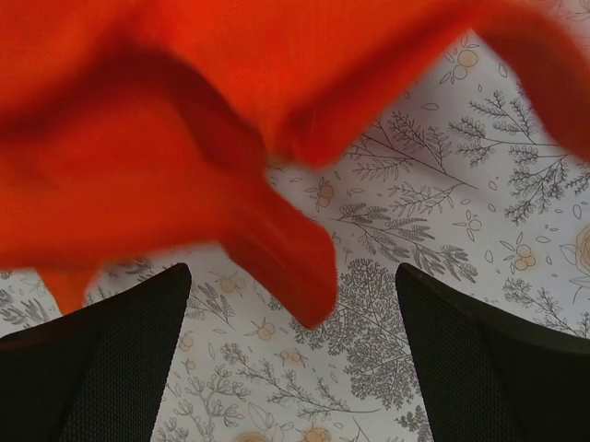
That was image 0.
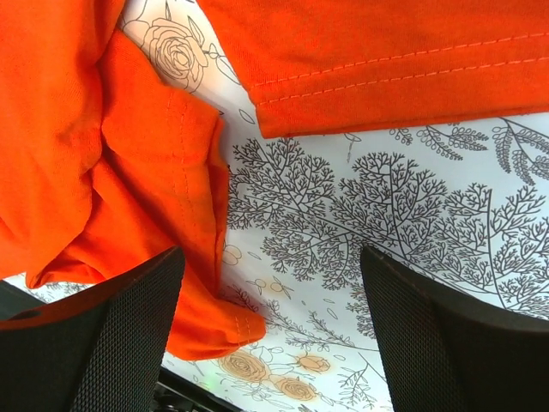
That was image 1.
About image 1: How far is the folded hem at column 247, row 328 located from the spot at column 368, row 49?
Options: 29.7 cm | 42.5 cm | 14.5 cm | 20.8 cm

14.5 cm

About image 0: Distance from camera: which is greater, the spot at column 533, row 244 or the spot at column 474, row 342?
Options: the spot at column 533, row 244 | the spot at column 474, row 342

the spot at column 533, row 244

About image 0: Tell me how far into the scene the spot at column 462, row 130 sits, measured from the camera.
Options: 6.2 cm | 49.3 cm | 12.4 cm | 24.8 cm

24.8 cm

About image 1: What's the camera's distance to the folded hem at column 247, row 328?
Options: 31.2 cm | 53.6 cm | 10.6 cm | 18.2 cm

18.2 cm

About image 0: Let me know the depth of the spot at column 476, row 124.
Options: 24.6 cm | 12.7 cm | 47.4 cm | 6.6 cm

24.6 cm

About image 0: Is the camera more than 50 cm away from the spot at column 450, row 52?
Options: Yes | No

No

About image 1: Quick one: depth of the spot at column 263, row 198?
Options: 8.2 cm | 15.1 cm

15.1 cm

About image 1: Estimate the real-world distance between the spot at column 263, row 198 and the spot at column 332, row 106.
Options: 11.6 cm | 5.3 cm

5.3 cm

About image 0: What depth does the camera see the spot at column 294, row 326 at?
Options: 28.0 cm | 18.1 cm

28.0 cm

